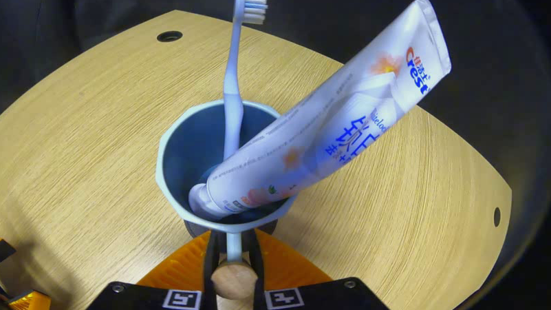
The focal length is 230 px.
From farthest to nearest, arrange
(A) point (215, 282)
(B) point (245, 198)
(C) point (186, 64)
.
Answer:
(C) point (186, 64), (B) point (245, 198), (A) point (215, 282)

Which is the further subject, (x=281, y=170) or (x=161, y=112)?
(x=161, y=112)

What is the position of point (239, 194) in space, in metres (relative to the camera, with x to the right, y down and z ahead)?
(-0.018, 0.023, 0.111)

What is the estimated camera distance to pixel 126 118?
0.761ft

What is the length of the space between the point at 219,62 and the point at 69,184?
0.299m

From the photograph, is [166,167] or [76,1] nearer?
[166,167]

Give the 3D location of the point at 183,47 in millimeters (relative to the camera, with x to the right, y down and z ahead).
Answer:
(-156, -216, 323)

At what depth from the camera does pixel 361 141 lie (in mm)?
81

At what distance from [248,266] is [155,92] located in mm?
278

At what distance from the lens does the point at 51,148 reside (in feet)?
0.597

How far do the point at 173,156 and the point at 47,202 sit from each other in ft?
0.703

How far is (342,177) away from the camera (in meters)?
0.251

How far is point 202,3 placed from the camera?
0.334m

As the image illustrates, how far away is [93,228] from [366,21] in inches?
18.24

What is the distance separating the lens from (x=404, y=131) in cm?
31.3

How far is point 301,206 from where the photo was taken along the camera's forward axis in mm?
225

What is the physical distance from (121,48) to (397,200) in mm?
545

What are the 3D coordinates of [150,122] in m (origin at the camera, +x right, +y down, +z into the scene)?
(-0.152, -0.043, 0.236)

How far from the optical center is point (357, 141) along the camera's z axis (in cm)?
8.1

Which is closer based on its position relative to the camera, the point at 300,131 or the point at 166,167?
the point at 300,131

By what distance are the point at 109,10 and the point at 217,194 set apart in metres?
0.646

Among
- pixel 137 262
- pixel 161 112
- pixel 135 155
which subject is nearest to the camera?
pixel 137 262

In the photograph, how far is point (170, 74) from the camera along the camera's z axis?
28.3 cm
